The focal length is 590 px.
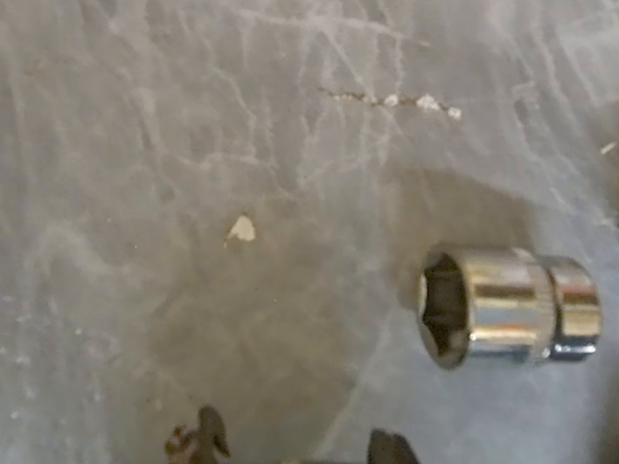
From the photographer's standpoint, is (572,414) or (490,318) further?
(572,414)

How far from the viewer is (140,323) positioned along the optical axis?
0.348ft

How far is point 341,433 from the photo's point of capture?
0.114 metres

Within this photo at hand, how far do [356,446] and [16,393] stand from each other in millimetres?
61

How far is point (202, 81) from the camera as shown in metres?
0.104

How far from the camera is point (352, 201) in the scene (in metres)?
0.111

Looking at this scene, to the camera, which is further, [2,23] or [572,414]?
[572,414]

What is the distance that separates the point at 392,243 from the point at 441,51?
36 millimetres

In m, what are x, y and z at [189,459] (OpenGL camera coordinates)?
(-0.018, -0.030, -0.090)

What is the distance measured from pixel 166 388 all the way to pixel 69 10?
6.5cm

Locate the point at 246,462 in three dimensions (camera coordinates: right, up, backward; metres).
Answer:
(-0.011, -0.038, -0.112)

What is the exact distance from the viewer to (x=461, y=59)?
112 mm

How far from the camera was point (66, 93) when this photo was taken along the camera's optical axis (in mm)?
100

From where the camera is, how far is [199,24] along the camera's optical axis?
103mm

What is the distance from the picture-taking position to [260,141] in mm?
107

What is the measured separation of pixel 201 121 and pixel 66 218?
0.094 feet

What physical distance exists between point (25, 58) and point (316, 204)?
5.8 centimetres

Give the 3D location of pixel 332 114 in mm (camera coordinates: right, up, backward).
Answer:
(4, 21, -109)

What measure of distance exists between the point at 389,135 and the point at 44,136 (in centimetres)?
6.3

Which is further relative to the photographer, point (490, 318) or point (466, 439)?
point (466, 439)

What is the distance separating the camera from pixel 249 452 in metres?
0.111
